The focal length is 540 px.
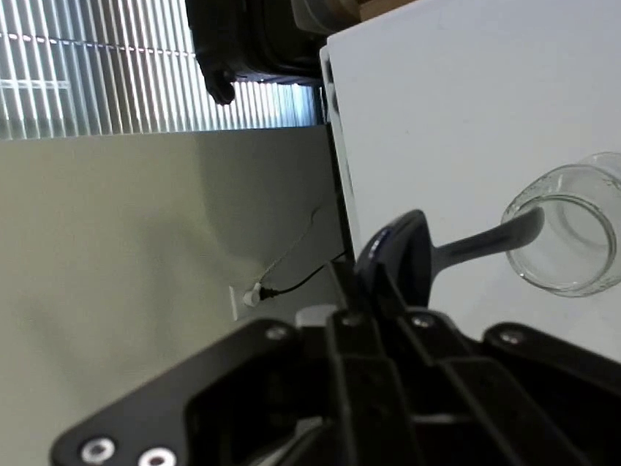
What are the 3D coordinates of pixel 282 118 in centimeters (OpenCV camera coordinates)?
(-6.7, -27.3, 127.7)

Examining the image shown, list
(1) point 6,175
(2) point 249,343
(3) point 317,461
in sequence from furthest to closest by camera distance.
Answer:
(1) point 6,175 → (2) point 249,343 → (3) point 317,461

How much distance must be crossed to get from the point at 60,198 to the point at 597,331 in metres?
0.704

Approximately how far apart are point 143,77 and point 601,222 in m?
0.789

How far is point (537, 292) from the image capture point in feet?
1.728

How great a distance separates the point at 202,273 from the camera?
3.234ft

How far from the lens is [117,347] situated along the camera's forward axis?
84.2cm

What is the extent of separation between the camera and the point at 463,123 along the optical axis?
53.7cm

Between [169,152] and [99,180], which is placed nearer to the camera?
[99,180]

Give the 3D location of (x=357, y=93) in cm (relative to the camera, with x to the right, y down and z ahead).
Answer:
(5.1, -15.4, 60.1)

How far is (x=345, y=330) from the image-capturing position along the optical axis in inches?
4.87

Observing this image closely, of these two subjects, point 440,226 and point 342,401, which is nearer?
point 342,401

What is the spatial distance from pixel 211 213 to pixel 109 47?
345 mm

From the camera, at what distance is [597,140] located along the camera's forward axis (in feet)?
1.545

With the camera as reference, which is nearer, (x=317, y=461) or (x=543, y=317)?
(x=317, y=461)

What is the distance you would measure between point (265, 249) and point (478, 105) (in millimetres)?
664

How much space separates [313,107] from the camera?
53.99 inches

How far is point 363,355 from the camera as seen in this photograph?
0.357 ft

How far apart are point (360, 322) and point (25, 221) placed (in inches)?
29.35

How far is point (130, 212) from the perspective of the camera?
87.3 cm

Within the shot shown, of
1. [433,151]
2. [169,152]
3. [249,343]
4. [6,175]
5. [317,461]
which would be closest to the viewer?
[317,461]

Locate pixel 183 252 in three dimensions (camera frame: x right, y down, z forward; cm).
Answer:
(-22.9, 3.5, 95.5)

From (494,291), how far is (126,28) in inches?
30.29
